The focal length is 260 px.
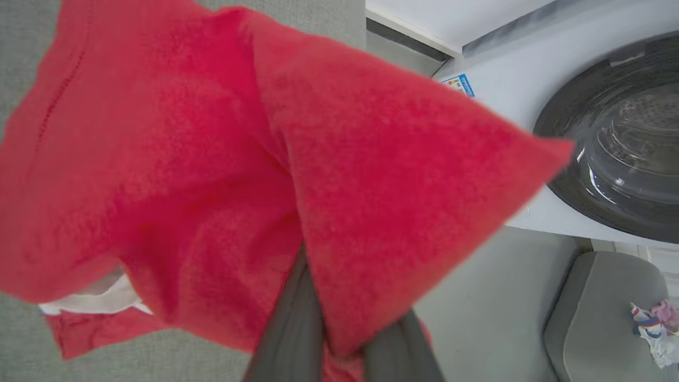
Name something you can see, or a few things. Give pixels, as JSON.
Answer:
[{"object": "white washing machine", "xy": [509, 79]}, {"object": "crumpled light cloth", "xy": [652, 323]}, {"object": "garment", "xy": [222, 175]}, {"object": "small grey cushion", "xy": [599, 313]}]

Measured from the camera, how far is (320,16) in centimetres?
20.8

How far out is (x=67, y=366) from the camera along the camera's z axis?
133 mm

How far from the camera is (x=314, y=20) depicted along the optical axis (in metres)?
0.205

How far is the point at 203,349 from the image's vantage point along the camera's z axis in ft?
0.556
